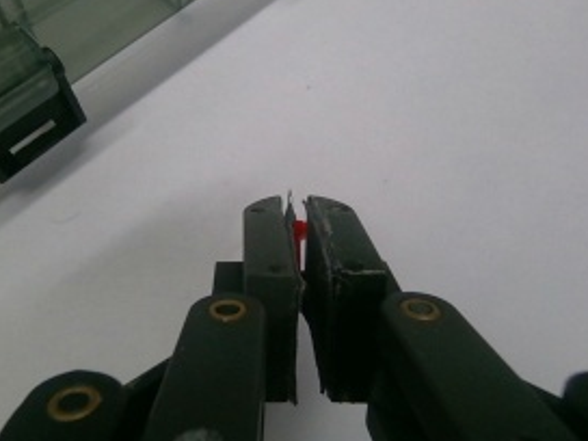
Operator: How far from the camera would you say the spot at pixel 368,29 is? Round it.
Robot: 0.16 m
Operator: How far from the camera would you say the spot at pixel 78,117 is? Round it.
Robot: 0.11 m
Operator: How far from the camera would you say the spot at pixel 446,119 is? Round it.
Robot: 0.15 m
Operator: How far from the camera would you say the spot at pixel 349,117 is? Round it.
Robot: 0.15 m
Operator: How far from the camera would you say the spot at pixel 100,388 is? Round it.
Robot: 0.06 m
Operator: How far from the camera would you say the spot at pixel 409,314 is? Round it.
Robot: 0.07 m
